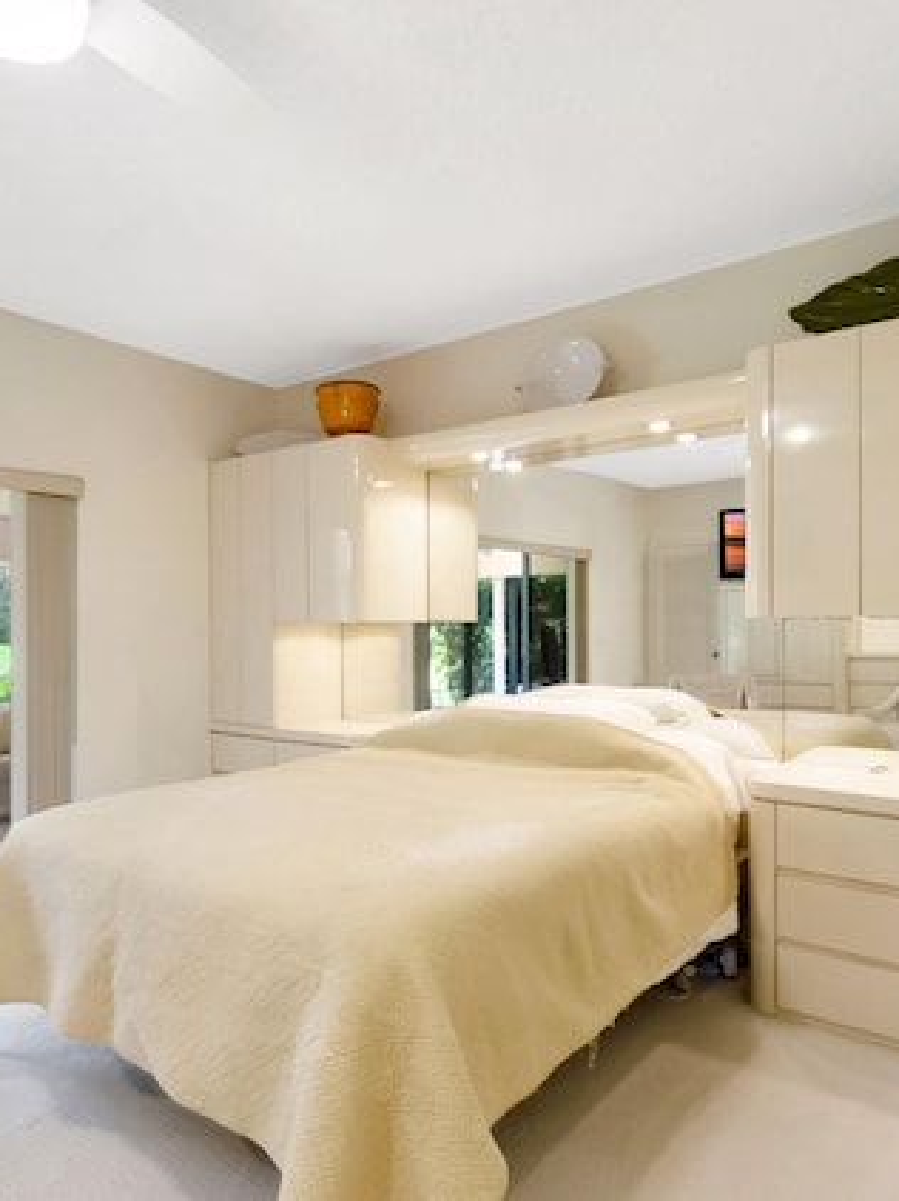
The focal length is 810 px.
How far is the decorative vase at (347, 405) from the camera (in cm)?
382.4
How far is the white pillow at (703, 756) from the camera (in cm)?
263.7
